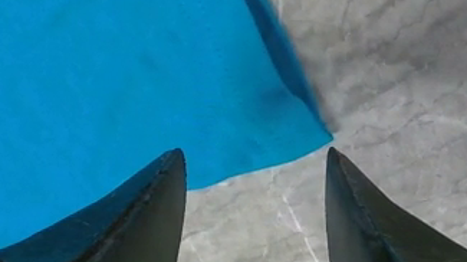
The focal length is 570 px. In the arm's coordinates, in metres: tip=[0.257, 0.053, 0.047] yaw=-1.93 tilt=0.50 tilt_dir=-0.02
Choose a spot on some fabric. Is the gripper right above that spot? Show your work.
Fabric: pixel (36, 9)
Going straight down, the gripper lands at: (279, 105)
Error right in the image ≈ -0.080 m
Error up in the image ≈ 0.029 m
Image right, in the arm's axes = (cos(yaw), sin(yaw)) = (cos(-1.93), sin(-1.93)) = (-0.352, -0.936)
Image up, in the arm's axes = (-sin(yaw), cos(yaw)) = (0.936, -0.352)
Move = error right · image right + error up · image up = -0.080 · (-0.352, -0.936) + 0.029 · (0.936, -0.352) = (0.055, 0.065) m
New position = tip + move = (0.257, 0.053) + (0.055, 0.065) = (0.312, 0.118) m
Length of the move = √(0.055² + 0.065²) = 0.085 m
Lined up (within 0.02 m)? 0.085 ≥ 0.02, so no
